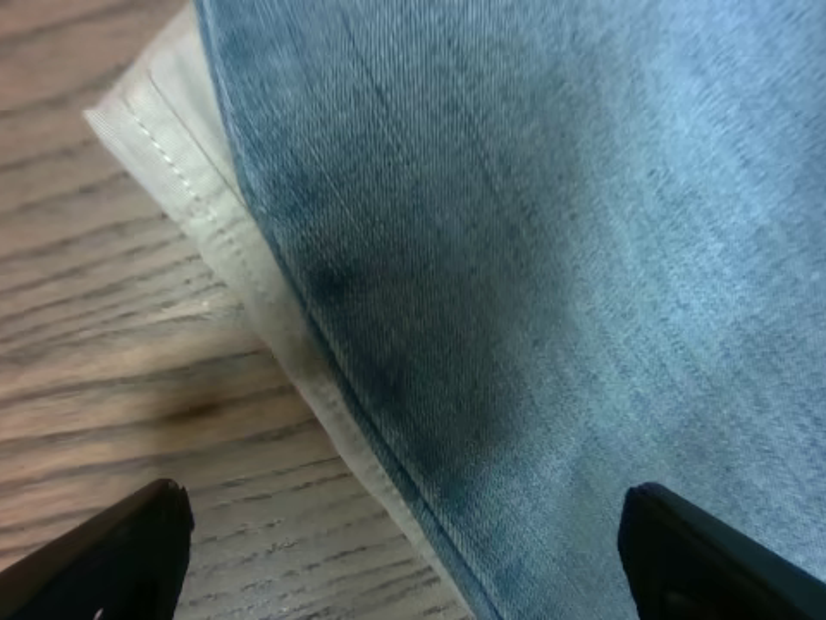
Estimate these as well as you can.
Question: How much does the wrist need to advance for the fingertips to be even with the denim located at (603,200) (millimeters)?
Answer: 45 mm.

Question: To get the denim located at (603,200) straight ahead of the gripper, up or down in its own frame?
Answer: Up.

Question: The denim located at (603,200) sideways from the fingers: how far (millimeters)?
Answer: Right by 42 mm.

